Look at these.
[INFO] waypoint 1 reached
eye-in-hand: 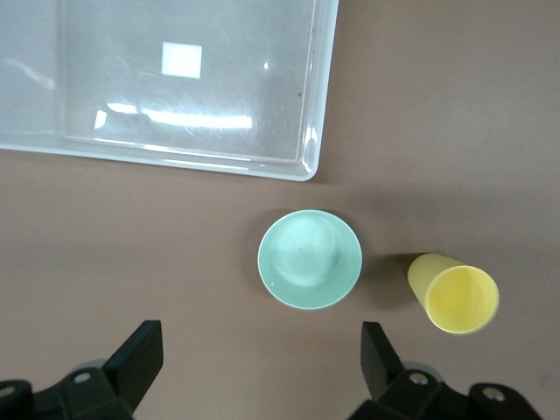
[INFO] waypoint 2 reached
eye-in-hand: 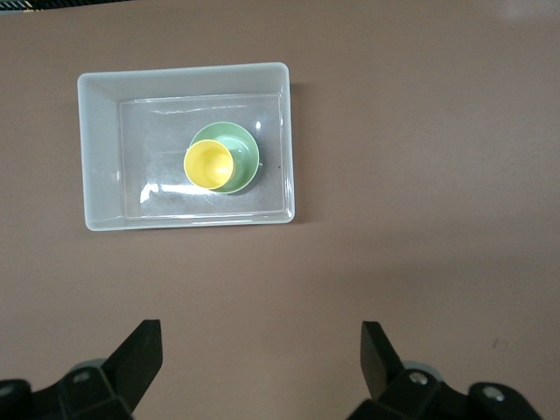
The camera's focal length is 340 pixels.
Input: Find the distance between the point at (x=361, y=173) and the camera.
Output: 60.3 cm
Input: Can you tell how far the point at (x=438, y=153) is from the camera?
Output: 60.1 cm
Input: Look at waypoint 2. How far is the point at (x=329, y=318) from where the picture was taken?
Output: 61.0 cm
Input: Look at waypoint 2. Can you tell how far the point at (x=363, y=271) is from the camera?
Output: 60.7 cm
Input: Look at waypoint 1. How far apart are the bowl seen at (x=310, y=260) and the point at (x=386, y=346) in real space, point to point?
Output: 30.7 cm
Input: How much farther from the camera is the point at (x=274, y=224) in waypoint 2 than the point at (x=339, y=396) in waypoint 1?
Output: 13.9 cm
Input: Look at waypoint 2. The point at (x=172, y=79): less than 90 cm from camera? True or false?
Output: True
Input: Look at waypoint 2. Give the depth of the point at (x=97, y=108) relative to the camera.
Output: 54.3 cm
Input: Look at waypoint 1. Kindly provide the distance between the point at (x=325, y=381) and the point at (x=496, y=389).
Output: 41.0 cm
